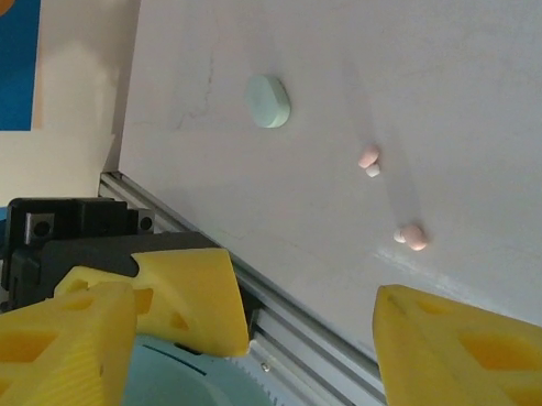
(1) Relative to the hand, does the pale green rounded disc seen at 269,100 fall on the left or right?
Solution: Right
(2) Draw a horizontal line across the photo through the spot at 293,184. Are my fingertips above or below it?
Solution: Below
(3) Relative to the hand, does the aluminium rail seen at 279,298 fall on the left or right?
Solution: Right
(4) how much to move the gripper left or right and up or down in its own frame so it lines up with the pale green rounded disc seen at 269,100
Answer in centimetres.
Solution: Right 2 centimetres; down 8 centimetres
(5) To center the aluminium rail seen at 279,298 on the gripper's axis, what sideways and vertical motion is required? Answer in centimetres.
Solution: Right 3 centimetres; down 29 centimetres
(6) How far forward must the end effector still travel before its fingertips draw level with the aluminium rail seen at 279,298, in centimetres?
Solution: Around 28 centimetres
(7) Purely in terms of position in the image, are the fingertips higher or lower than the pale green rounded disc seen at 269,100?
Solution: Lower
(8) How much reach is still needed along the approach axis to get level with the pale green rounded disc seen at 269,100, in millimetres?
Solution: Around 351 millimetres
